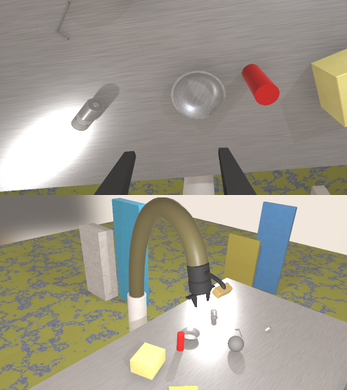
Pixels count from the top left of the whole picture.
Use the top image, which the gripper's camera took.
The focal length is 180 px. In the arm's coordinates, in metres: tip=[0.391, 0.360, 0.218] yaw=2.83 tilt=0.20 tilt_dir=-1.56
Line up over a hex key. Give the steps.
Hex key: at (62, 21)
Spot straight below the gripper: (189, 73)
Gap right in the image: about -0.163 m
Gap up in the image: about 0.066 m
Image right, in the arm's axes = (cos(yaw), sin(yaw)) = (cos(2.83), sin(2.83)) = (-0.952, 0.307)
Image up, in the arm's axes = (-sin(yaw), cos(yaw)) = (-0.307, -0.952)
Move = gap right * image right + gap up * image up = -0.163 * (-0.952, 0.307) + 0.066 * (-0.307, -0.952) = (0.135, -0.113) m
New position = tip + move = (0.391, 0.360) + (0.135, -0.113) = (0.526, 0.247) m
Distance to move = sqrt(0.135^2 + (-0.113)^2) = 0.176 m
Lined up already (within 0.02 m)? 0.176 >= 0.02, so no
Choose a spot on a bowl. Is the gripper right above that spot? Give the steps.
Bowl: at (198, 94)
Spot straight below the gripper: (189, 73)
Gap right in the image: about 0.011 m
Gap up in the image: about -0.042 m
Image right, in the arm's axes = (cos(yaw), sin(yaw)) = (cos(2.83), sin(2.83)) = (-0.952, 0.307)
Image up, in the arm's axes = (-sin(yaw), cos(yaw)) = (-0.307, -0.952)
Move = gap right * image right + gap up * image up = 0.011 * (-0.952, 0.307) + (-0.042) * (-0.307, -0.952) = (0.002, 0.043) m
New position = tip + move = (0.391, 0.360) + (0.002, 0.043) = (0.393, 0.403) m
Distance to move = sqrt(0.002^2 + 0.043^2) = 0.043 m
Lined up (within 0.02 m)? 0.043 >= 0.02, so no
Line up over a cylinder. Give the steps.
Cylinder: at (260, 85)
Spot straight below the gripper: (189, 73)
Gap right in the image: about 0.079 m
Gap up in the image: about 0.003 m
Image right, in the arm's axes = (cos(yaw), sin(yaw)) = (cos(2.83), sin(2.83)) = (-0.952, 0.307)
Image up, in the arm's axes = (-sin(yaw), cos(yaw)) = (-0.307, -0.952)
Move = gap right * image right + gap up * image up = 0.079 * (-0.952, 0.307) + 0.003 * (-0.307, -0.952) = (-0.076, 0.021) m
New position = tip + move = (0.391, 0.360) + (-0.076, 0.021) = (0.315, 0.381) m
Distance to move = sqrt((-0.076)^2 + 0.021^2) = 0.079 m
Lined up already (within 0.02 m)? 0.079 >= 0.02, so no
